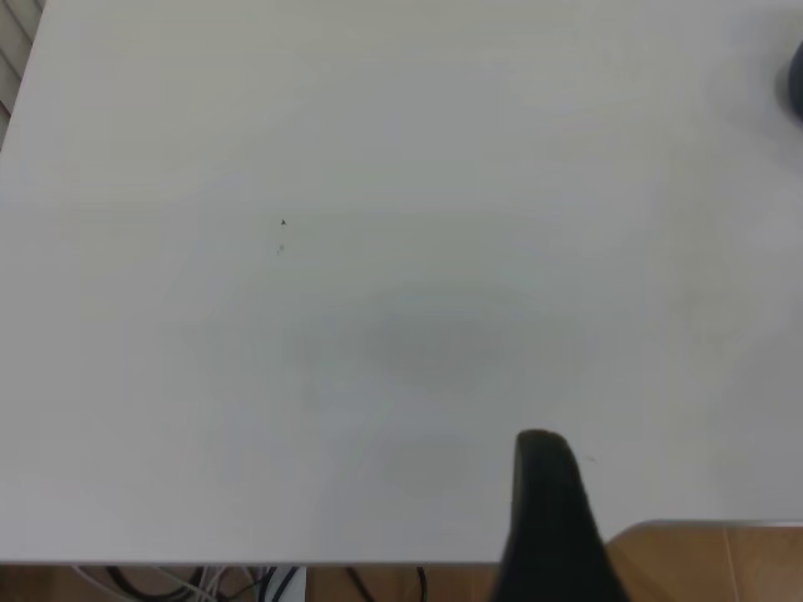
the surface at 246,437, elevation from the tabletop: 0.0 cm
